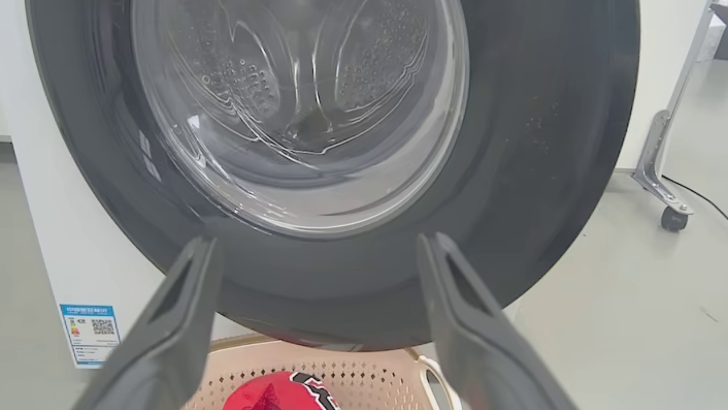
point [38, 121] camera depth (mm)	459
the door at [558, 56] camera depth (mm)	309
point [575, 190] camera depth (mm)	321
point [529, 317] camera depth (mm)	976
point [117, 311] camera depth (mm)	587
point [19, 338] camera depth (mm)	669
